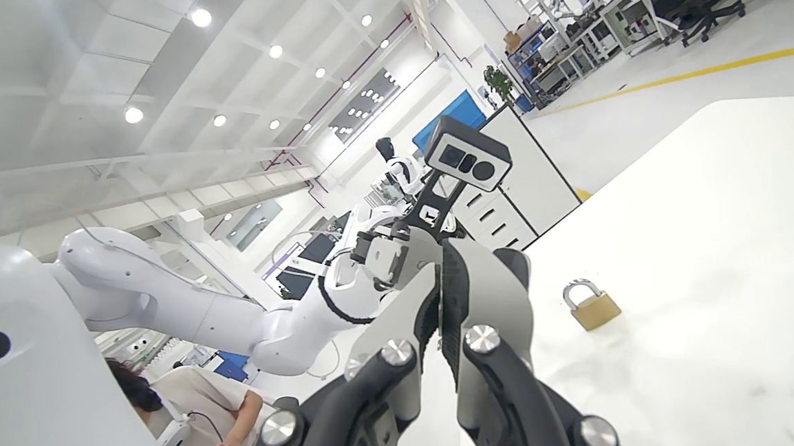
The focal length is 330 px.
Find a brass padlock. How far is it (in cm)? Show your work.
Pixel: (598, 308)
Endpoints: (573, 314), (603, 291)
Size in pixels = sqrt((603 - 573)^2 + (314 - 291)^2) = 38 px
Physical size ≈ 4.0 cm
Depth = focal length * physical size / size in pixels = 330 * 4.0 / 38 = 34.7 cm
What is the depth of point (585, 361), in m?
0.341
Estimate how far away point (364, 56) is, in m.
5.686
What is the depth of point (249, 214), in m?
5.635
